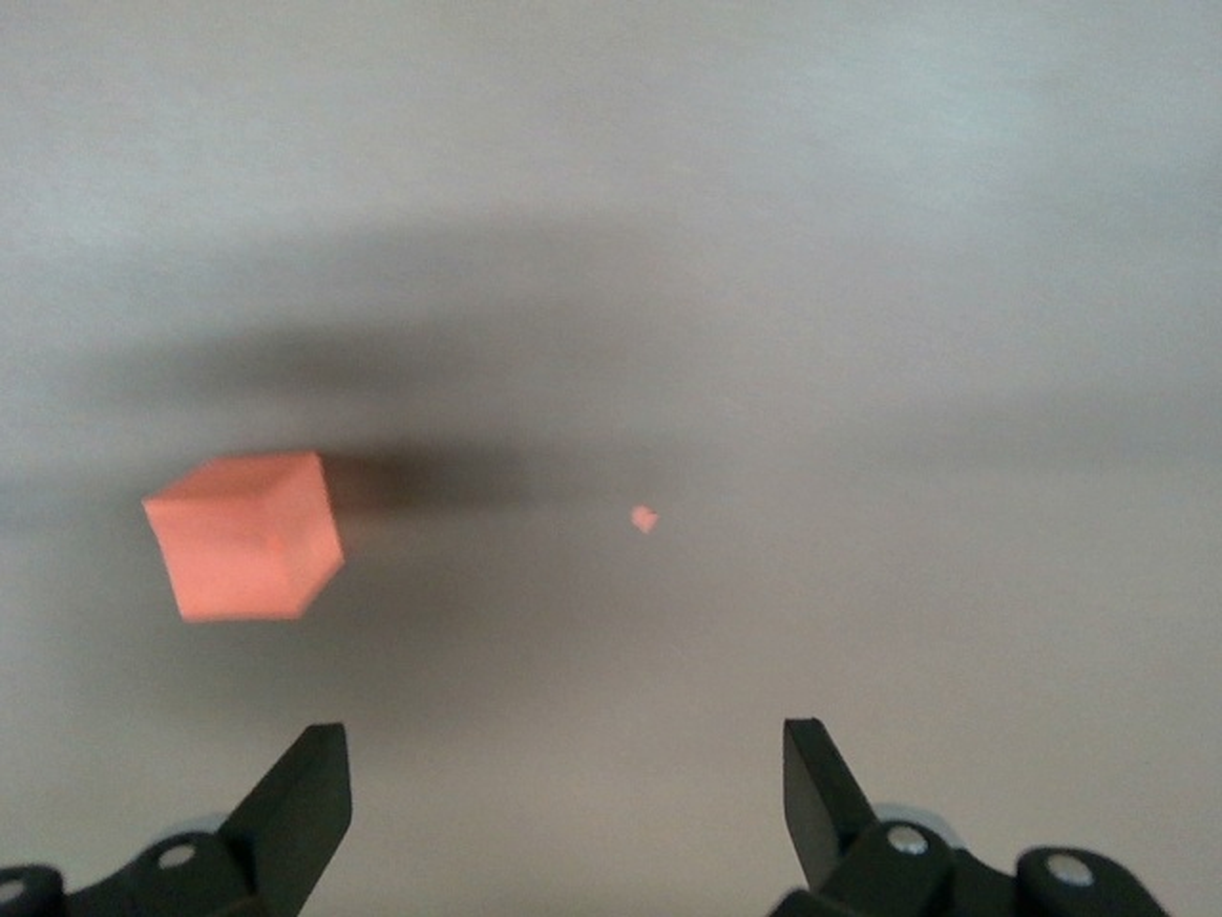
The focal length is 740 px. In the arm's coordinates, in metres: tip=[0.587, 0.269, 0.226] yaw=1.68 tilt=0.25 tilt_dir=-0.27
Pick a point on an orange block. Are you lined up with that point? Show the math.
Orange block: at (243, 530)
Spot straight below the gripper: (630, 429)
Error right in the image ≈ -0.173 m
Error up in the image ≈ -0.029 m
Image right, in the arm's axes = (cos(yaw), sin(yaw)) = (cos(1.68), sin(1.68)) = (-0.109, 0.994)
Image up, in the arm's axes = (-sin(yaw), cos(yaw)) = (-0.994, -0.109)
Move = error right · image right + error up · image up = -0.173 · (-0.109, 0.994) + (-0.029) · (-0.994, -0.109) = (0.048, -0.169) m
Goal = tip + move = (0.587, 0.269) + (0.048, -0.169) = (0.635, 0.100) m
Distance to move = √(0.048² + (-0.169)²) = 0.176 m
Lined up (within 0.02 m)? 0.176 ≥ 0.02, so no
